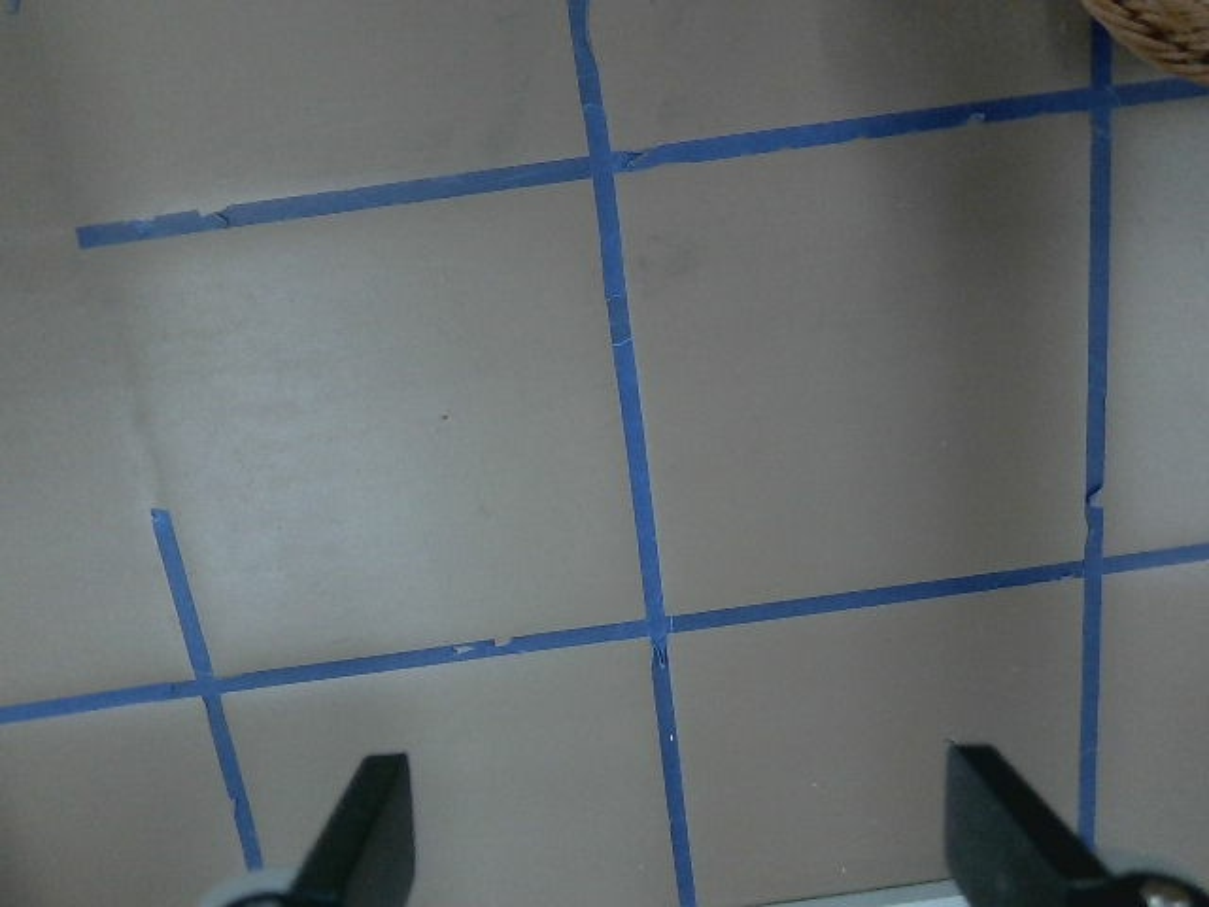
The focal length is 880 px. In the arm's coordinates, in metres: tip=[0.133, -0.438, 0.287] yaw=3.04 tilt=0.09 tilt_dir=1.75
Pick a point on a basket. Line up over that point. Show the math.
Basket: at (1164, 33)
Spot straight below the gripper: (618, 455)
Gap right in the picture ≈ 0.212 m
Gap up in the picture ≈ 0.174 m
Picture right, in the arm's axes = (cos(yaw), sin(yaw)) = (cos(3.04), sin(3.04)) = (-0.995, 0.101)
Picture up, in the arm's axes = (-sin(yaw), cos(yaw)) = (-0.101, -0.995)
Move = gap right · picture right + gap up · picture up = 0.212 · (-0.995, 0.101) + 0.174 · (-0.101, -0.995) = (-0.229, -0.152) m
Goal = tip + move = (0.133, -0.438) + (-0.229, -0.152) = (-0.096, -0.590) m
Distance to move = √((-0.229)² + (-0.152)²) = 0.275 m
Lined up before moving (within 0.02 m)? 0.275 ≥ 0.02, so no
